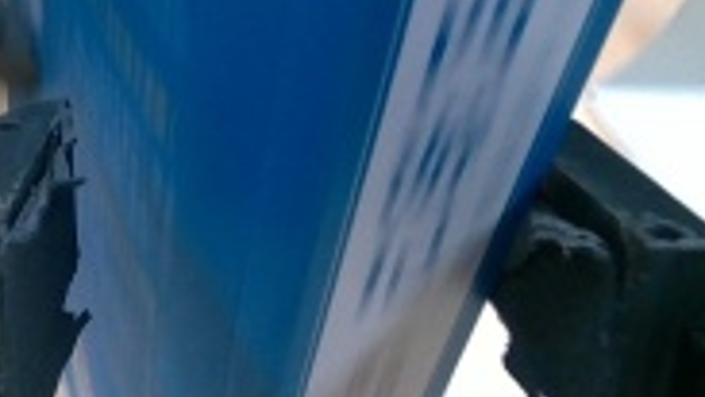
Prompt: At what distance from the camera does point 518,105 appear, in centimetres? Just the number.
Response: 7

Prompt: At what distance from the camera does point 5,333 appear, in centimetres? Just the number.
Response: 7

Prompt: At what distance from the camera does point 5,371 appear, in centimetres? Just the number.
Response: 7

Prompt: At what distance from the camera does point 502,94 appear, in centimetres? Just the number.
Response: 7

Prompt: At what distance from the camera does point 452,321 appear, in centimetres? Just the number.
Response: 9

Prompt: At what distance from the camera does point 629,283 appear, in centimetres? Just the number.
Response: 8

